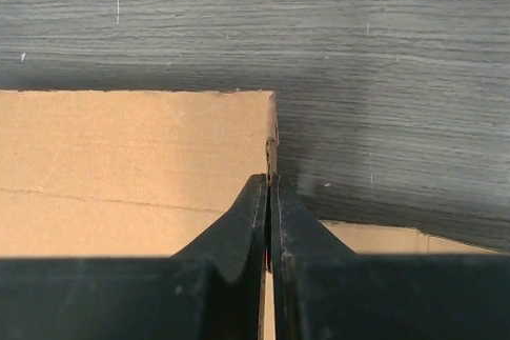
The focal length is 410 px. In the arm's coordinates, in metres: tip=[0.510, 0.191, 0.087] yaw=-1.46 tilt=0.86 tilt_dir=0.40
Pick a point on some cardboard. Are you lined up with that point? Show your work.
Cardboard: at (85, 172)
Where the gripper would land, going straight down: (310, 159)
Offset right in the image ≈ -0.122 m
Offset up in the image ≈ -0.009 m
Image right, in the arm's axes = (cos(yaw), sin(yaw)) = (cos(-1.46), sin(-1.46)) = (0.111, -0.994)
Image up, in the arm's axes = (-sin(yaw), cos(yaw)) = (0.994, 0.111)
Move = offset right × image right + offset up × image up = -0.122 × (0.111, -0.994) + (-0.009) × (0.994, 0.111) = (-0.022, 0.120) m
Target = tip + move = (0.510, 0.191) + (-0.022, 0.120) = (0.488, 0.311) m
Length of the move = √((-0.022)² + 0.120²) = 0.122 m
Lined up (within 0.02 m)? 0.122 ≥ 0.02, so no
